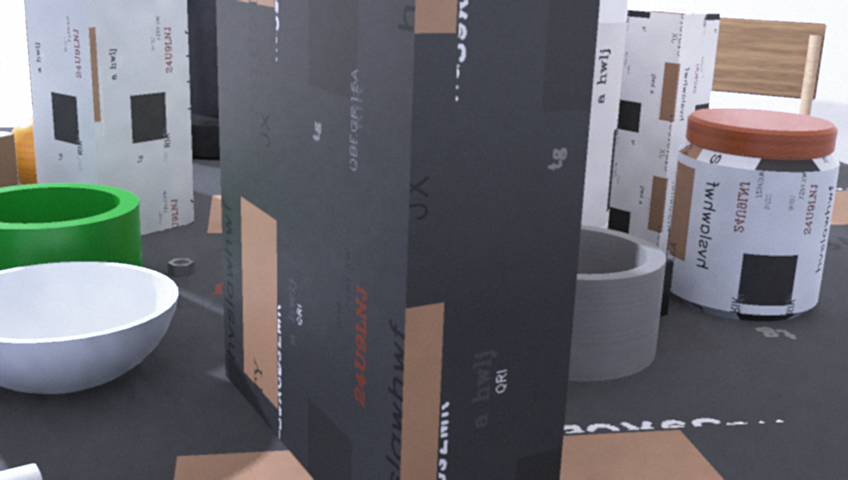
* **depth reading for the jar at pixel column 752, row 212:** 49.7 cm.
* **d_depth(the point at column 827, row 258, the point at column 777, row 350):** 15.3 cm.
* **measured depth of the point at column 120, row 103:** 59.4 cm.
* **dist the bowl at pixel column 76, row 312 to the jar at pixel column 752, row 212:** 33.6 cm.
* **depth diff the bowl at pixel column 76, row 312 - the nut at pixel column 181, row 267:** -9.4 cm.
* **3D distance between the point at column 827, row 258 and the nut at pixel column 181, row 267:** 40.7 cm.
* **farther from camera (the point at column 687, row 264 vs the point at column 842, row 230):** The point at column 842, row 230.
